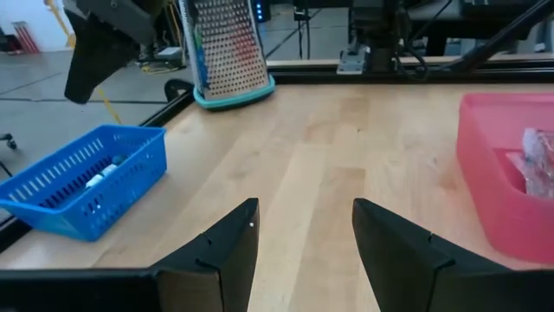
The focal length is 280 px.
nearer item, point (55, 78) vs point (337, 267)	Point (337, 267).
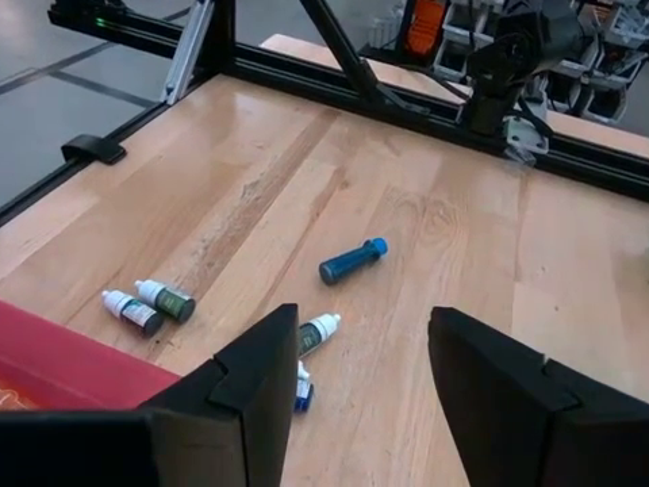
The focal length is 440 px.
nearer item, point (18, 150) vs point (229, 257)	Point (229, 257).
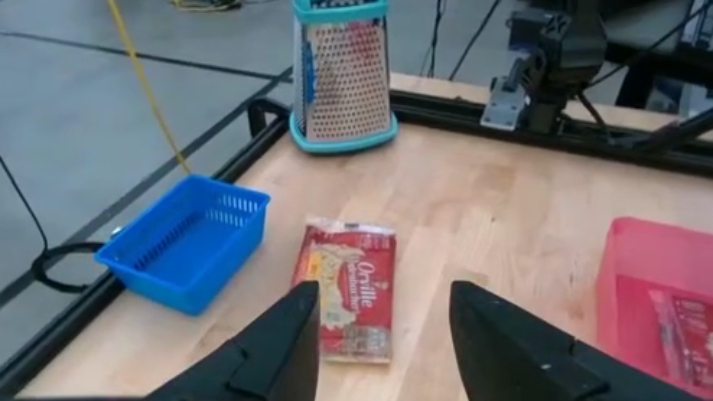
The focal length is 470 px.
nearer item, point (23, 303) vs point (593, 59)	Point (593, 59).
